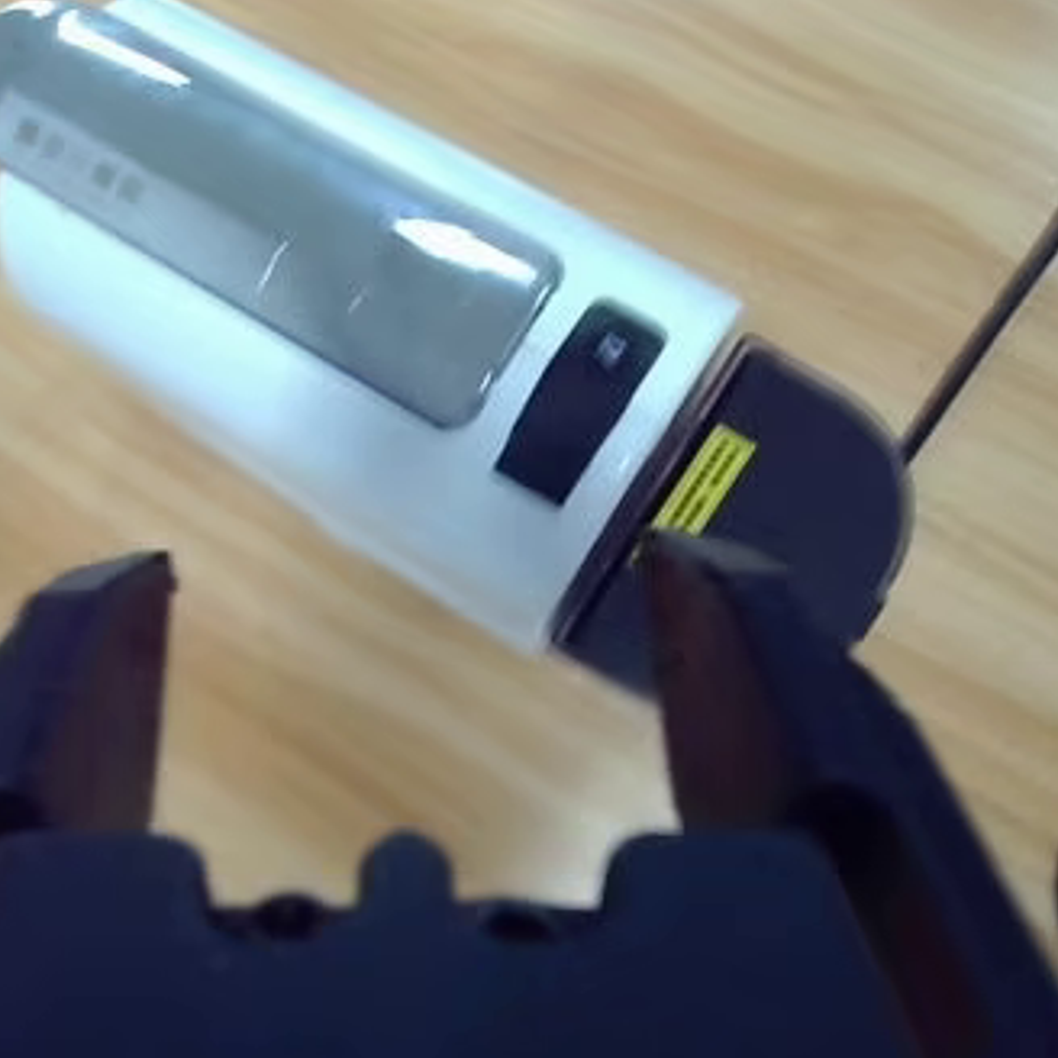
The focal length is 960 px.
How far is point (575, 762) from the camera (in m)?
0.436
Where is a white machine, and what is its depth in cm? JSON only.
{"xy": [443, 356], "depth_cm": 23.3}
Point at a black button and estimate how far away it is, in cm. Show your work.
Pixel: (608, 356)
Edge pixels: (525, 484), (631, 315)
Span in the image = sqrt((631 - 525)^2 + (484 - 315)^2) = 199 px
Physical span: about 4.7 cm
Distance = focal length * physical span / span in the image = 960 * 4.7 / 199 = 22.7 cm
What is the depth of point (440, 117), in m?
0.477
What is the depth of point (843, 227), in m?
0.443
